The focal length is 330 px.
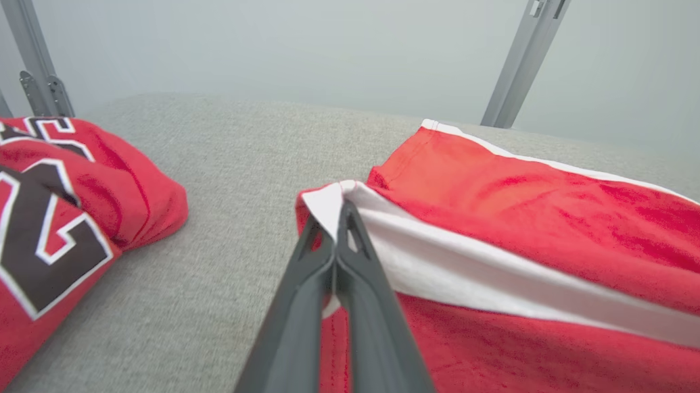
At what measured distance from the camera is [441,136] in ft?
1.190

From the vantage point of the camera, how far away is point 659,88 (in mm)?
696

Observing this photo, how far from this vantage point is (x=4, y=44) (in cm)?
60.2

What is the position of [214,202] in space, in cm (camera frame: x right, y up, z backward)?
(-10.0, -0.5, -23.7)

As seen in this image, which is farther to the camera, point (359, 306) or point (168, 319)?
point (168, 319)

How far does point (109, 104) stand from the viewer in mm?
377

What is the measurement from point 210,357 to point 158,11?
0.706 metres

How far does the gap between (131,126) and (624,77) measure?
2.871 feet

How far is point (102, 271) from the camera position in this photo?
157mm

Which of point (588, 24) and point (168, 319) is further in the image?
point (588, 24)

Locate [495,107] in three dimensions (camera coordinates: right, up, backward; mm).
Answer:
(310, 193, -731)

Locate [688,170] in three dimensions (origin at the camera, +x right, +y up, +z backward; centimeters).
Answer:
(40.4, 3.1, -41.0)

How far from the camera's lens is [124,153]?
0.615 feet

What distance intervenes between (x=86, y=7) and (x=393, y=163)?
28.78 inches

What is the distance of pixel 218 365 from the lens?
0.509 ft

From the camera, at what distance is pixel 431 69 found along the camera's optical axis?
678mm

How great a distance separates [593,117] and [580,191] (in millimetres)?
576

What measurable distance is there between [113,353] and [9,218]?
0.258 feet

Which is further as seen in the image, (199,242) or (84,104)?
(84,104)

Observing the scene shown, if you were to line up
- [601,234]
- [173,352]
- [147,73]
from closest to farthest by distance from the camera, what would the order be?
[173,352]
[601,234]
[147,73]

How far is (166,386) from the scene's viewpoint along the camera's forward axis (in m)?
0.145

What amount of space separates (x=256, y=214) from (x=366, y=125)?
19.3 cm

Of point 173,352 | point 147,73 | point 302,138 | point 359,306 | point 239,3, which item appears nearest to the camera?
point 359,306
